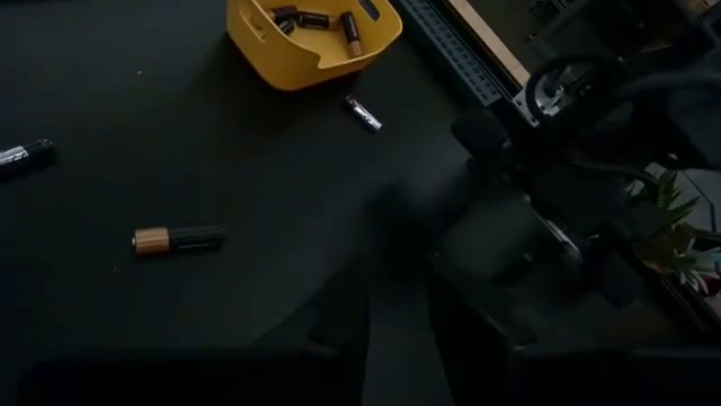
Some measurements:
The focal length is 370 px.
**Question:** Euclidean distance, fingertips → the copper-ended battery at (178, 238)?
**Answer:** 15.7 centimeters

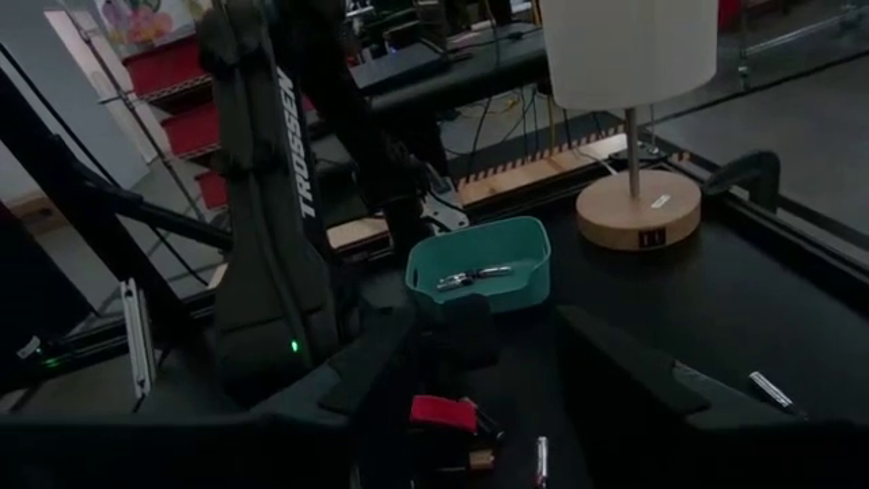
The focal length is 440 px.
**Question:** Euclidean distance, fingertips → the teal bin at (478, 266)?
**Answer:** 43.1 centimeters

